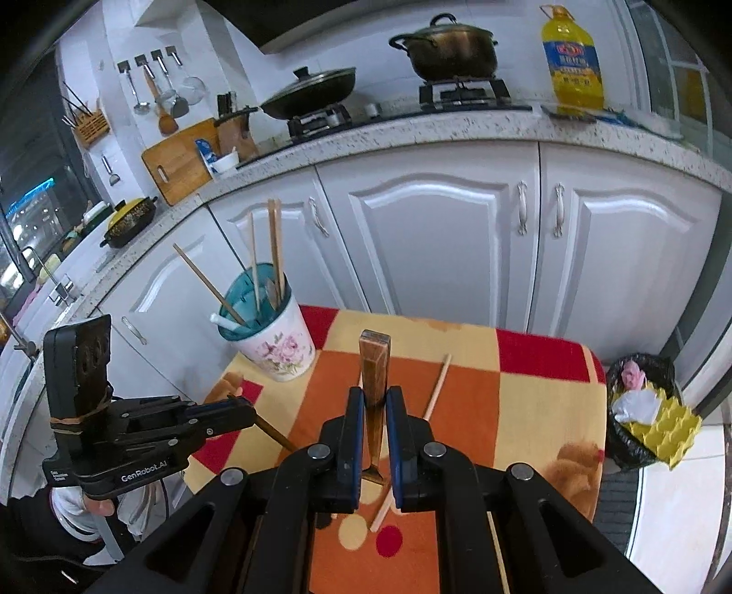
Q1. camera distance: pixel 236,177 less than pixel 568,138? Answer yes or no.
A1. No.

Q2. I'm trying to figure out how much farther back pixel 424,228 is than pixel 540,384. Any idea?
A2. Approximately 265mm.

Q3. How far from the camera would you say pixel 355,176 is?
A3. Approximately 520mm.

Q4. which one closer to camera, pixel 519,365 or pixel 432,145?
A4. Pixel 519,365.

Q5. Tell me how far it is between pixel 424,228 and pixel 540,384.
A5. Approximately 392mm.

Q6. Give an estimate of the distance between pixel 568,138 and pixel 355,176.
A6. Approximately 413mm.

